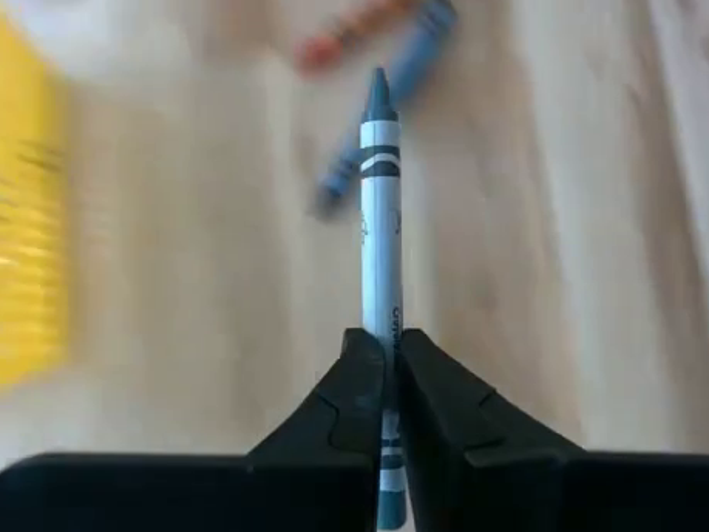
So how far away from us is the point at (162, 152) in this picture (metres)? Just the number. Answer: 0.201
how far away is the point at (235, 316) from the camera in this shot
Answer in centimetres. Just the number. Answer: 18.6
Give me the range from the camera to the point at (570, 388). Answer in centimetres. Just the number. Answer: 16.4
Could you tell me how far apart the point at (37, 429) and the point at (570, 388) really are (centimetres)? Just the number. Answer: 20.0
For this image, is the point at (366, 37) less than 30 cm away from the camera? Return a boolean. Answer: true
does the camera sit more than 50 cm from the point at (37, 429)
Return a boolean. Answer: false
